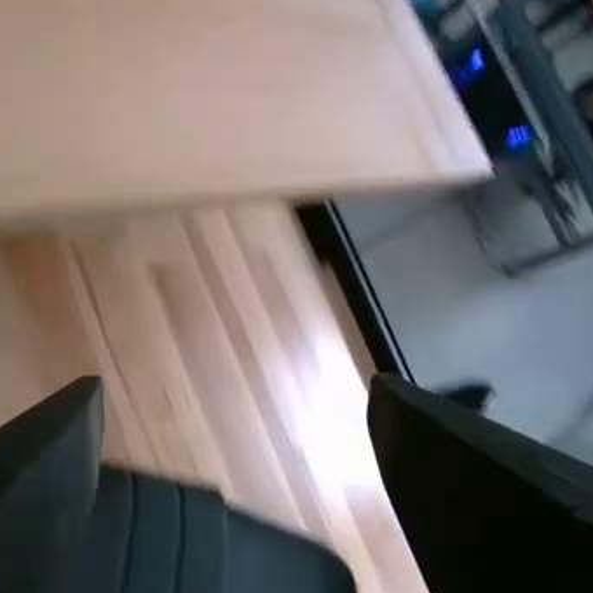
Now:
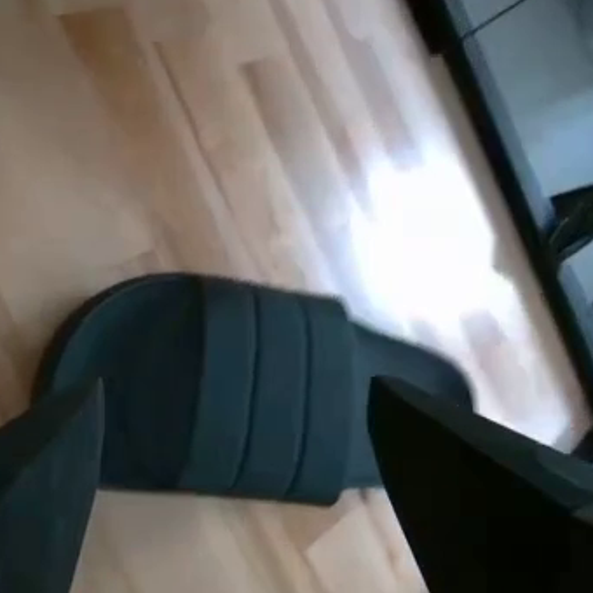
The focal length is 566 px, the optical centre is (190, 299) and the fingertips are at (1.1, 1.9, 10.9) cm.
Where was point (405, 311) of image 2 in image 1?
[298, 499]
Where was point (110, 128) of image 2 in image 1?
[24, 318]
